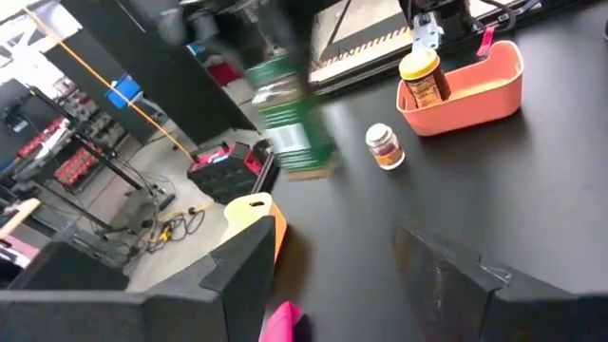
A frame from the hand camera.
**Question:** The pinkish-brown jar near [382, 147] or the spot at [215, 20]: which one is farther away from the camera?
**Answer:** pinkish-brown jar near [382, 147]

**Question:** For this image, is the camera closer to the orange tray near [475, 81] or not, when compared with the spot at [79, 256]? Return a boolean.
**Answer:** true

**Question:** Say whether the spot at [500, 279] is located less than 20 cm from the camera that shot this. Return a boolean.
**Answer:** true

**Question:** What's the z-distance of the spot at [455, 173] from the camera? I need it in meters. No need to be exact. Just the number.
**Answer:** 0.38

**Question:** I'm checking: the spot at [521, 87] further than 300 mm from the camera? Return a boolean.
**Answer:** true

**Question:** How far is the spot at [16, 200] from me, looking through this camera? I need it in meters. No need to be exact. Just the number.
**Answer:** 2.55

